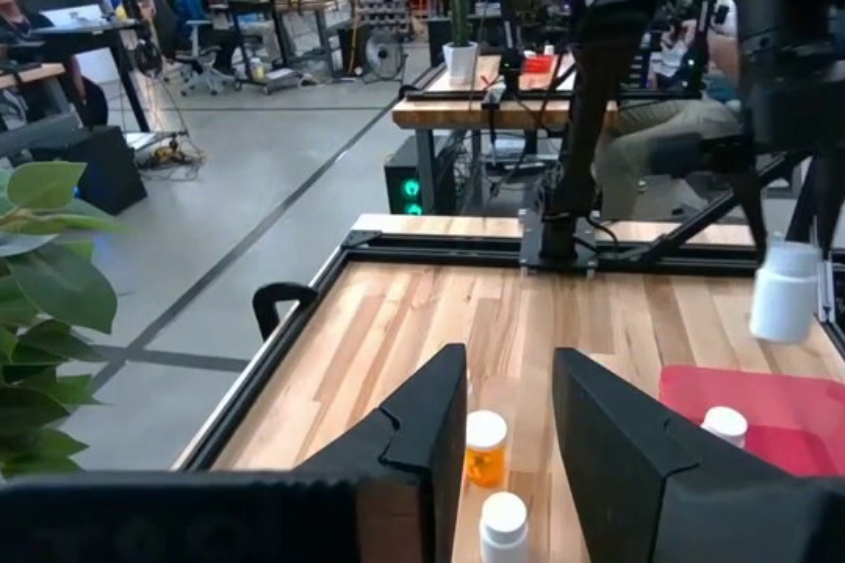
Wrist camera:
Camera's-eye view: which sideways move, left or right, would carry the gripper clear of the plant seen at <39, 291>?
right
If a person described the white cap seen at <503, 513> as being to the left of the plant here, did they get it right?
no
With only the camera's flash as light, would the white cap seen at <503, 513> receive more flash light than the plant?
no
